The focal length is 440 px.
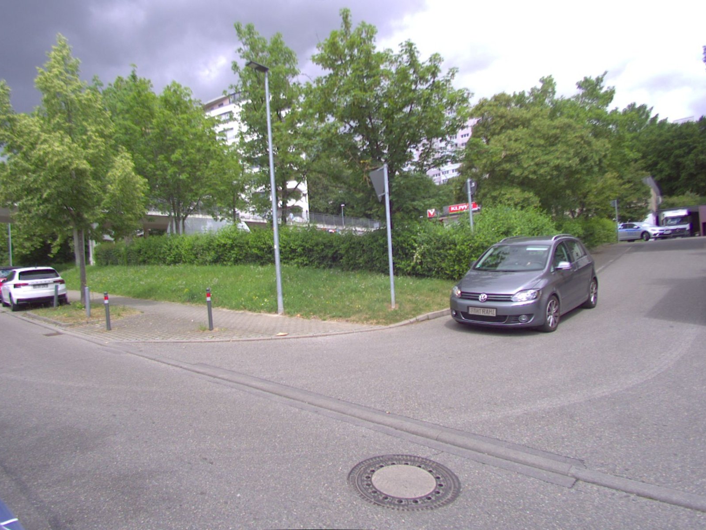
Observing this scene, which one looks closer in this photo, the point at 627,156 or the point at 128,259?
the point at 627,156

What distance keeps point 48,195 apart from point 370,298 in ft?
29.5

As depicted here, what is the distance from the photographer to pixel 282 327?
30.5 ft

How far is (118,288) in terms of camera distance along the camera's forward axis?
19109 mm

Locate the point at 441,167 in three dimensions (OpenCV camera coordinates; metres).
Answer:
(2.69, -2.90, 13.67)

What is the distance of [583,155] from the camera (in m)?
16.2

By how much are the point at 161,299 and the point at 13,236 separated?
3605 cm

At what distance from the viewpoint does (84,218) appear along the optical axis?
42.3ft

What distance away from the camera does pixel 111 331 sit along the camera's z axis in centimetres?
983

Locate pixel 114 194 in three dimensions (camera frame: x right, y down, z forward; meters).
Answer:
(-6.83, -1.94, 12.13)

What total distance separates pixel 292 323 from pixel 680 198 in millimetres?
83080

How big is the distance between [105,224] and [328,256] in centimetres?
735

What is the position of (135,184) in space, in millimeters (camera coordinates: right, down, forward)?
(-6244, -2228, 12191)

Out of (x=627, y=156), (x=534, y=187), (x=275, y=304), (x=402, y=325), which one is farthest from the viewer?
(x=627, y=156)

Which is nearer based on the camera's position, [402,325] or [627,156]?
[402,325]

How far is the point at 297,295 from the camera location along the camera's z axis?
468 inches

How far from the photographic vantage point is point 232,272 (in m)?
17.0

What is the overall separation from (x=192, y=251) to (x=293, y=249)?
718cm

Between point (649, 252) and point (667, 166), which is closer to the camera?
point (649, 252)

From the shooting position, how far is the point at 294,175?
16794 mm

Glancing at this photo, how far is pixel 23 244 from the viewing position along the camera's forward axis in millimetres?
40508

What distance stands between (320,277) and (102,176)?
7.63m

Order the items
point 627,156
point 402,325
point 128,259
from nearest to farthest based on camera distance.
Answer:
1. point 402,325
2. point 627,156
3. point 128,259
